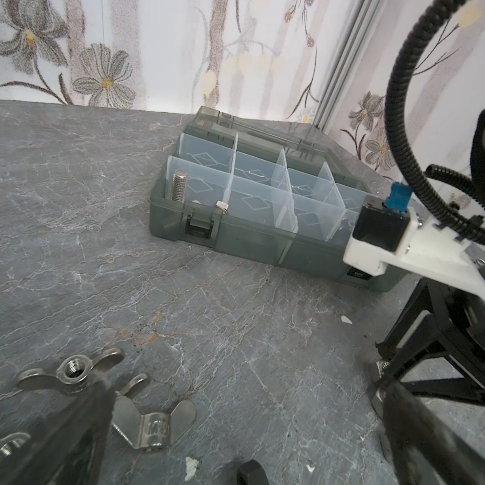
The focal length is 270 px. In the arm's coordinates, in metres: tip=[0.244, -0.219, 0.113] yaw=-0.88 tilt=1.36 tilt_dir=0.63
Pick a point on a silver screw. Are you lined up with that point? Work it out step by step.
Silver screw: pixel (180, 176)
Going straight down, the gripper lands at: (193, 472)
Offset right in the picture ≈ -0.055 m
Offset up in the picture ≈ 0.216 m
Picture right, in the arm's axes = (cos(yaw), sin(yaw)) = (cos(-0.88), sin(-0.88)) = (0.637, -0.771)
Picture up, in the arm's axes = (-sin(yaw), cos(yaw)) = (0.771, 0.637)
Move = offset right × picture right + offset up × picture up = -0.055 × (0.637, -0.771) + 0.216 × (0.771, 0.637) = (0.132, 0.180) m
Target = tip + move = (0.244, -0.219) + (0.132, 0.180) = (0.376, -0.039) m
Distance to move = √(0.132² + 0.180²) = 0.223 m
Lined up (within 0.02 m)? 0.223 ≥ 0.02, so no
